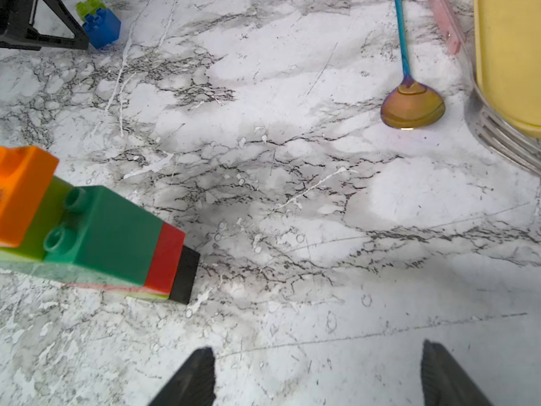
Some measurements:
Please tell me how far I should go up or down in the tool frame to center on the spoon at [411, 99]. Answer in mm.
up 37
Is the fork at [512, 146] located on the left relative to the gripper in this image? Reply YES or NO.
NO
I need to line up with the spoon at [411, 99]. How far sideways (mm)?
right 60
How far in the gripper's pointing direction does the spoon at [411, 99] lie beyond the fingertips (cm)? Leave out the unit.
15.0
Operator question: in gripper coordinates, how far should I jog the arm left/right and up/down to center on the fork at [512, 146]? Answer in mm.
right 110; up 21
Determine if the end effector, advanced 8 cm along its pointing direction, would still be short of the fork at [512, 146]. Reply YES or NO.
YES
